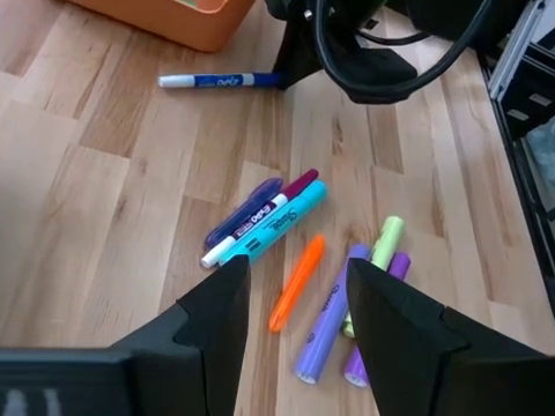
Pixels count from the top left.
**Depth of the spot at pixel <160, 253> from the viewer, in cm?**
26.2 centimetres.

**At what distance from the camera does the spot at pixel <434, 50> appear, in cm?**
55.8 centimetres.

**The spot at pixel <88, 113> is how far from the camera, in cm?**
28.7 centimetres.

**Compare the spot at pixel <359, 309> with the spot at pixel <325, 163>: which one is closer to the camera?**
The spot at pixel <359, 309>.

**Of the spot at pixel <367, 253> and the spot at pixel <511, 252>, which sits deeper in the scene?**
The spot at pixel <511, 252>.

